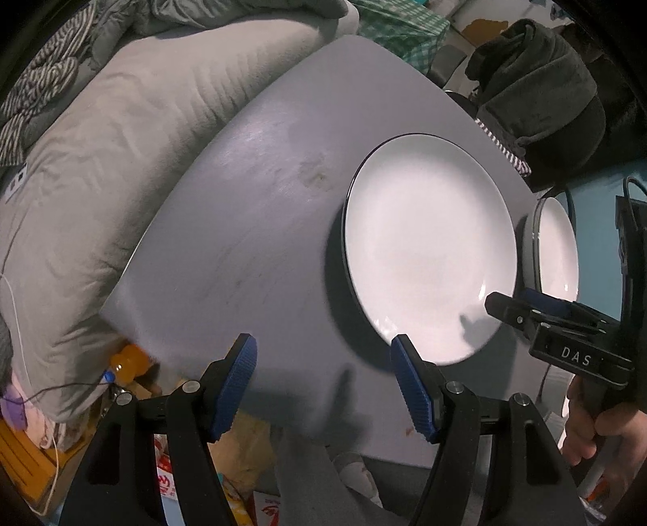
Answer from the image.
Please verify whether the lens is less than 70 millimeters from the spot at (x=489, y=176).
No.
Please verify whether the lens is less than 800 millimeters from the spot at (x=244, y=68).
Yes.
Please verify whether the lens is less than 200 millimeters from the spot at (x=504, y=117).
No.
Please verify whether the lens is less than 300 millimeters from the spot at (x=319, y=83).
Yes.
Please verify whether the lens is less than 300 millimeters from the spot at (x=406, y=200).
Yes.
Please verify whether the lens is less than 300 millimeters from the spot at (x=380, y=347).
Yes.
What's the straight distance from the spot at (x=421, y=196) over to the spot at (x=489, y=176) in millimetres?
73
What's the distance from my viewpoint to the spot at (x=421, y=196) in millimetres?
174
